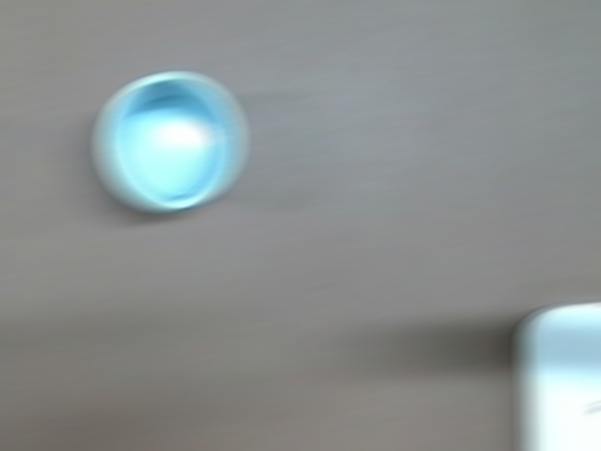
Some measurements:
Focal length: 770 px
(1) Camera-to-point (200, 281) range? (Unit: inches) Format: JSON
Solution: {"estimate_in": 24.2}
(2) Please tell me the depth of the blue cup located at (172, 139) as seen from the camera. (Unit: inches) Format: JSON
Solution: {"estimate_in": 23.7}
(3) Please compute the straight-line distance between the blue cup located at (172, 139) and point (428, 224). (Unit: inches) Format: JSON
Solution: {"estimate_in": 8.4}
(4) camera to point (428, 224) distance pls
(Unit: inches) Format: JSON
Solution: {"estimate_in": 25.2}
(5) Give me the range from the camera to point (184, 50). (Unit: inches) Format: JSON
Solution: {"estimate_in": 24.0}
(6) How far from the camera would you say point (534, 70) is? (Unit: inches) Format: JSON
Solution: {"estimate_in": 25.5}
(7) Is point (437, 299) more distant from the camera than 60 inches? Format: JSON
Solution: {"estimate": false}
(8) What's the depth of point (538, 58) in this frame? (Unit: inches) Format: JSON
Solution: {"estimate_in": 25.5}
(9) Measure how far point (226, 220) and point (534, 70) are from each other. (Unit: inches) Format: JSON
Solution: {"estimate_in": 10.4}
